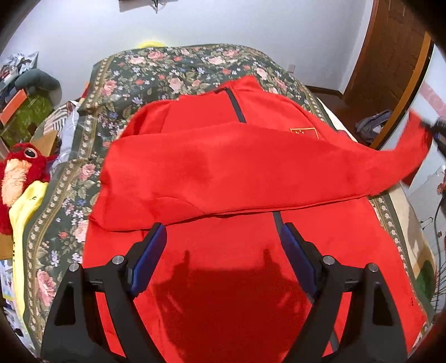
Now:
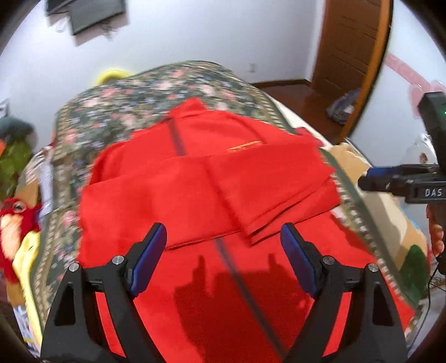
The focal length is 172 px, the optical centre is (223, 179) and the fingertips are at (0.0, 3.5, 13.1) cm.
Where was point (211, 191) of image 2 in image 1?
[270, 164]
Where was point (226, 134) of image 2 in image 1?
[285, 114]
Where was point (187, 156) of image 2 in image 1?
[248, 124]
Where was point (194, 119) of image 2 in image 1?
[253, 94]
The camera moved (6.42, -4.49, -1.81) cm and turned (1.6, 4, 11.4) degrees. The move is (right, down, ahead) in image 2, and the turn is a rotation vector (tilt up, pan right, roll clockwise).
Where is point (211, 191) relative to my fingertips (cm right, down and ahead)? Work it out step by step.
Same point in image 1: (270, 164)
Lens distortion: small
With the camera's turn undone = (270, 164) rotated by (-1.6, -4, -11.4) degrees = (254, 161)
Shift in x = 254 − 211 = 43 px
Pixels from centre = 254 − 223 = 31 px
Depth = (focal length × move right − pixels from centre × move ahead) ÷ shift = (172 × 6.42 − 31 × (-1.81)) ÷ 43 = (1104.24 − (-56.11)) ÷ 43 = 1160.35 ÷ 43 = 27.0 cm
Right of the camera = (x − centre x) × depth ÷ focal length = (211 − 223) × 27.0 ÷ 172 = -1.9 cm
Down from the camera = (y − centre y) × depth ÷ focal length = (191 − 179) × 27.0 ÷ 172 = 1.9 cm
From the fingertips = (right, down, depth) − fingertips = (-1.9, 1.9, 27.0) − (0.0, 3.5, 13.1) = (-1.9, -1.6, 13.9) cm
Between the fingers? no
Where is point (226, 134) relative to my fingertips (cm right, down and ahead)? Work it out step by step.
Same point in image 1: (285, 114)
Lens distortion: too large to triangulate
Estimated depth ≈ 31.9 cm
Right of the camera ≈ 0.5 cm
Down from the camera ≈ -8.7 cm
From the fingertips = (right, down, depth) − fingertips = (0.5, -8.7, 31.9) − (0.0, 3.5, 13.1) = (0.5, -12.2, 18.8) cm
Between the fingers? no
